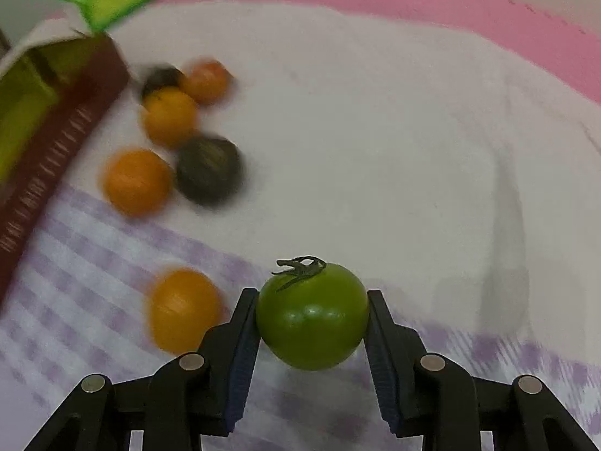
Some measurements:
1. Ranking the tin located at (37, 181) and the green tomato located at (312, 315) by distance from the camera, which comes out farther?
The tin
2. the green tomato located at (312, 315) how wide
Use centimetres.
3 centimeters
